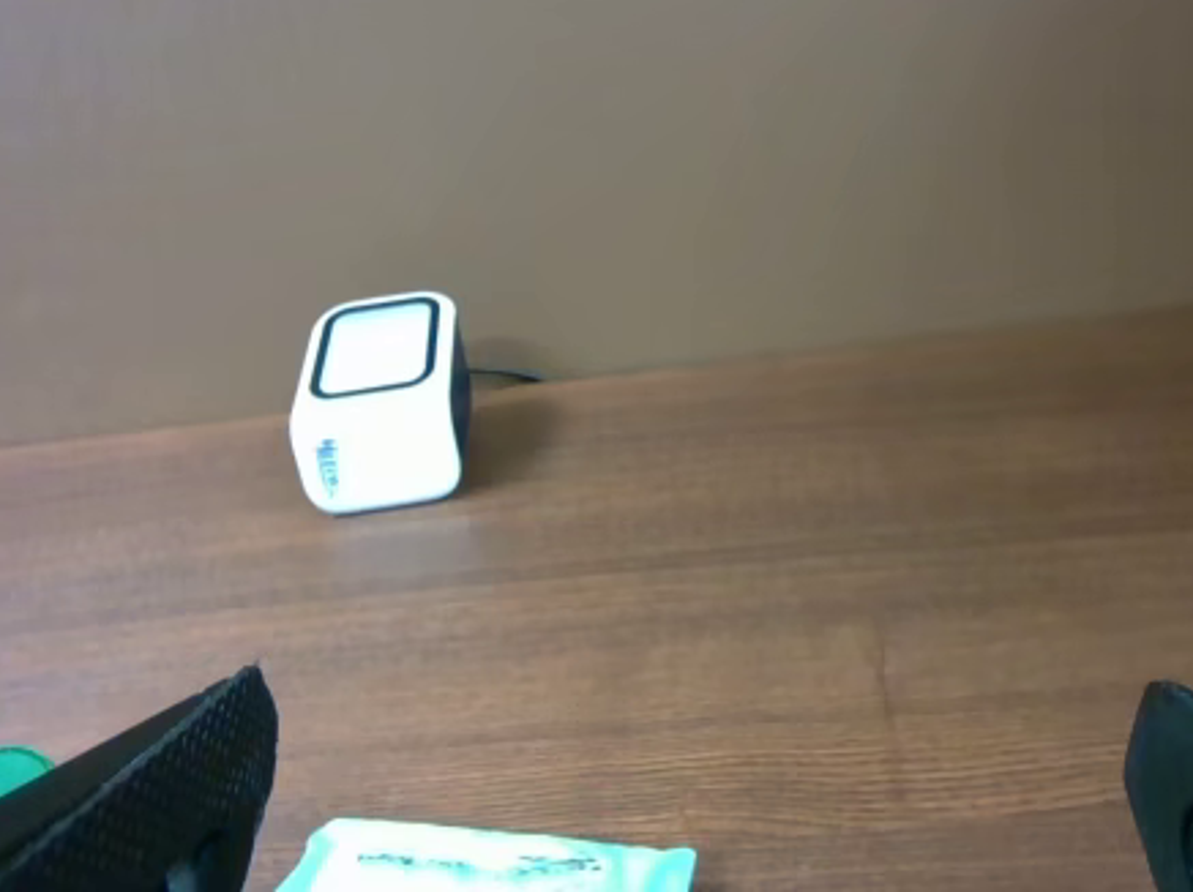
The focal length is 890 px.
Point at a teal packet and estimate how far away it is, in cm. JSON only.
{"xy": [356, 841], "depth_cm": 27.4}
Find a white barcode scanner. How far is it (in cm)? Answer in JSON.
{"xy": [386, 391], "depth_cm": 49.3}
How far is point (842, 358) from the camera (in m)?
0.61
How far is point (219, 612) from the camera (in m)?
0.43
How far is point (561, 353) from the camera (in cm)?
63.2
